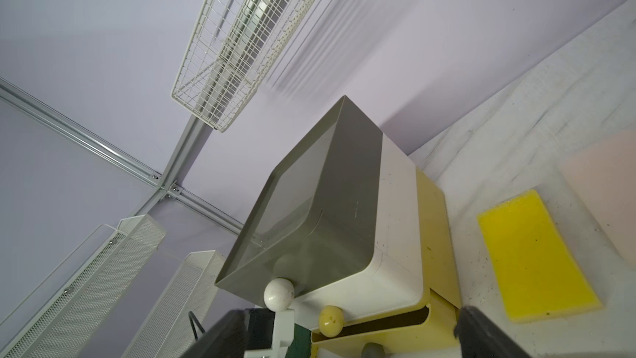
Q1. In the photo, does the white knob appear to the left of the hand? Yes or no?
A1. Yes.

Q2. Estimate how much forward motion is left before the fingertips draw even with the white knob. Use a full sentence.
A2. Projected onto the approach axis, the distance from the fingertips to the white knob comes to 99 millimeters.

